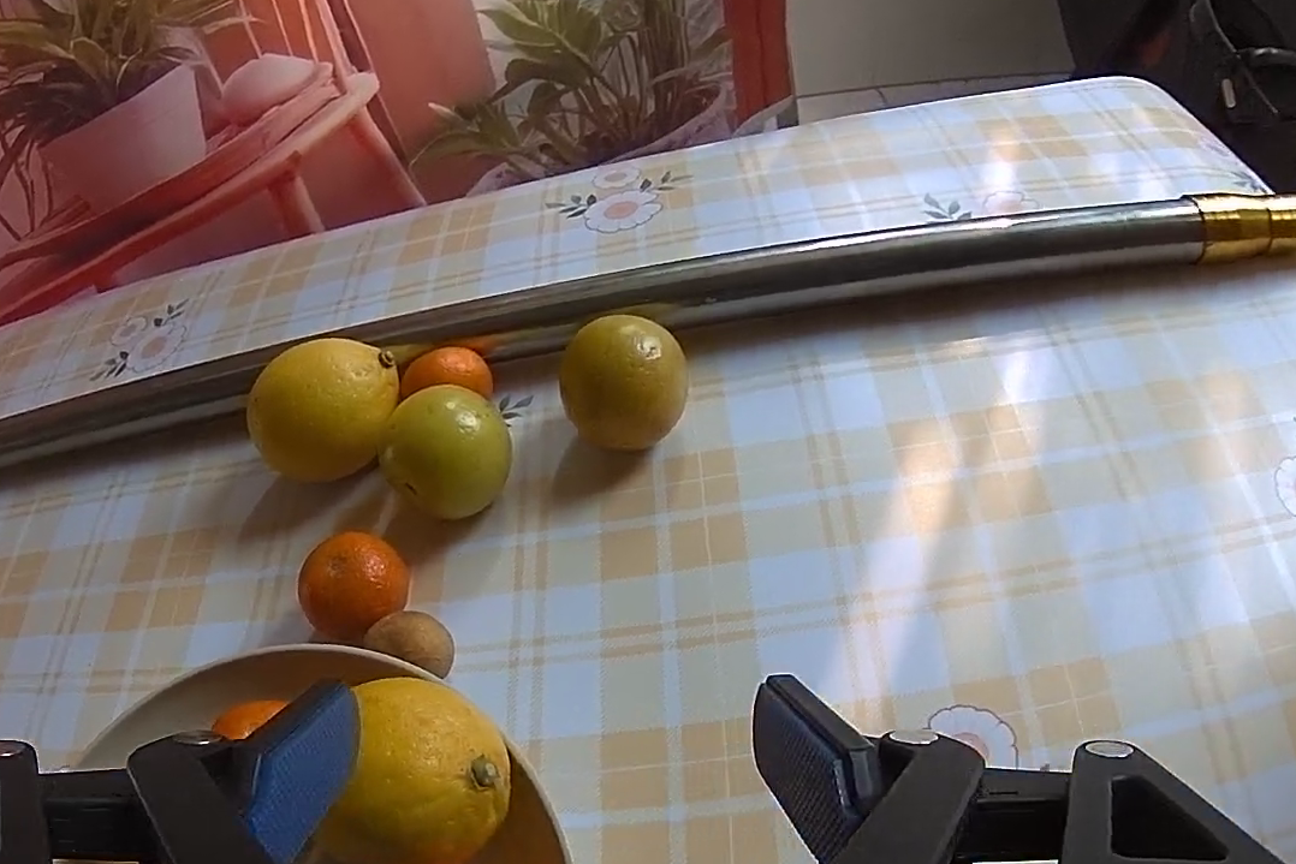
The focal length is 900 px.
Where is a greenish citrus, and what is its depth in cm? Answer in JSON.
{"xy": [445, 450], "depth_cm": 30.1}
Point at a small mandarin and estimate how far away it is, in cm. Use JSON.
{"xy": [449, 371], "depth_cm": 33.6}
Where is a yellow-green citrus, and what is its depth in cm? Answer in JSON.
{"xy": [623, 380], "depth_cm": 30.1}
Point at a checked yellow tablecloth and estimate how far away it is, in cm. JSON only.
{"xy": [1020, 510], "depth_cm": 26.7}
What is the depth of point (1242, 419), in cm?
25.8
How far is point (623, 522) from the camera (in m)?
0.31
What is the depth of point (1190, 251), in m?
0.30
